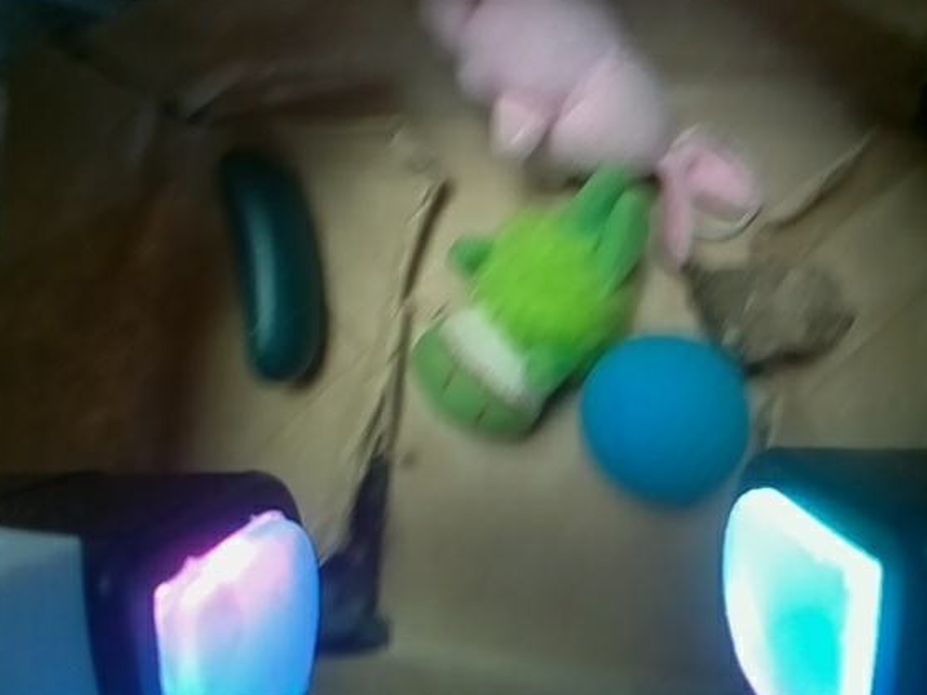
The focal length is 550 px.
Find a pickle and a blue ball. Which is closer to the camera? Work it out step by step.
Pickle: at (272, 267), depth ~ 15.9 cm
Blue ball: at (664, 416), depth ~ 12.3 cm
Depths: 12.3 < 15.9
Answer: blue ball
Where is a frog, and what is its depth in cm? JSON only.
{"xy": [533, 301], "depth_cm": 13.5}
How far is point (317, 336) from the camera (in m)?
0.165
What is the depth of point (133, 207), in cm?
17.3
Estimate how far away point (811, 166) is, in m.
0.154
